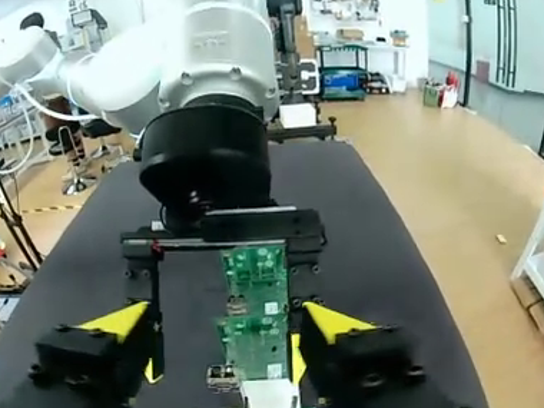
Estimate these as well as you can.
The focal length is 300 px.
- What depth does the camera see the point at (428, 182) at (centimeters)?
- Close to 193.9 centimeters.
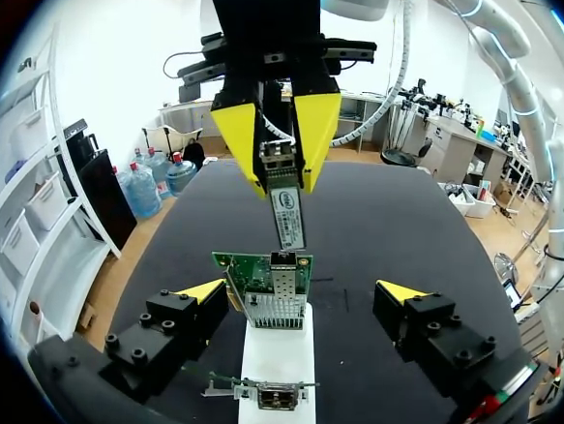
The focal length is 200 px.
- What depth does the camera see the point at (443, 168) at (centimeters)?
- Close to 140.3 centimeters.
